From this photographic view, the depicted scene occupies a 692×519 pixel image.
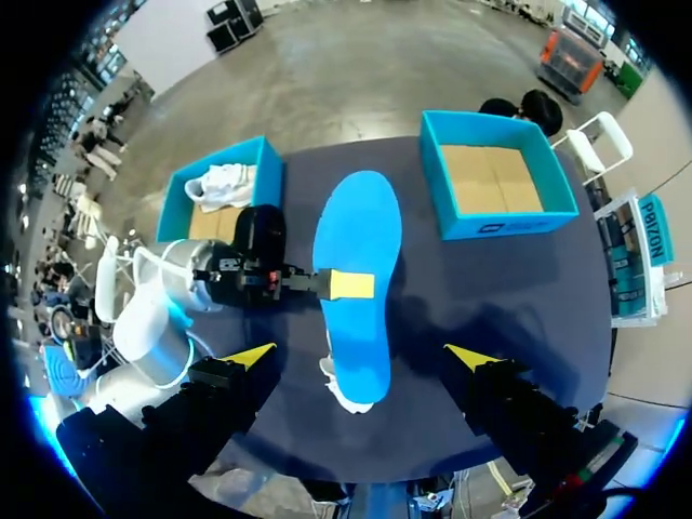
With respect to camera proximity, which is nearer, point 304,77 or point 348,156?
point 348,156

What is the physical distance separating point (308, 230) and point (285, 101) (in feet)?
6.679

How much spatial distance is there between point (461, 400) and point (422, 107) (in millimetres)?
2109

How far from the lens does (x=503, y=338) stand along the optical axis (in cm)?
46.1

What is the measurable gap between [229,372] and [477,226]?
0.482 metres

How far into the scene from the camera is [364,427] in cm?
45.1

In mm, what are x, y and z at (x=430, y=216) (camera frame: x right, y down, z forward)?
(173, -122, 539)

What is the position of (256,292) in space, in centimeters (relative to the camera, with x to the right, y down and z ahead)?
(-10.0, 2.6, 20.2)

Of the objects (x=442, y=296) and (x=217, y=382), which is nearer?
(x=217, y=382)

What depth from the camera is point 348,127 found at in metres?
1.574

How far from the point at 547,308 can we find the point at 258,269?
0.667 metres

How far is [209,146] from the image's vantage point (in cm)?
173.4

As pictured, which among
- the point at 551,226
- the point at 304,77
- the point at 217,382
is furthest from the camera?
the point at 304,77

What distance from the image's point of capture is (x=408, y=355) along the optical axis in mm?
480

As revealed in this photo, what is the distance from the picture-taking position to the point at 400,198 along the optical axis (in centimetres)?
55.6

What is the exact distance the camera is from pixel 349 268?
21.7cm

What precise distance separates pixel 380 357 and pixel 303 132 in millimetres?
1897

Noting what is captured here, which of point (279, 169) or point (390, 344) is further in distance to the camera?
point (279, 169)

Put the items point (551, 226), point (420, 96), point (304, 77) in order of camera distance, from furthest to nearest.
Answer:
point (304, 77), point (420, 96), point (551, 226)

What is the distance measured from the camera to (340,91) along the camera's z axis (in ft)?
5.531

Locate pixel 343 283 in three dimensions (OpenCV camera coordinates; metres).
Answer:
(-0.016, 0.016, 0.200)

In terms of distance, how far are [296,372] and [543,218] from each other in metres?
0.689

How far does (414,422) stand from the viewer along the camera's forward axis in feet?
1.452
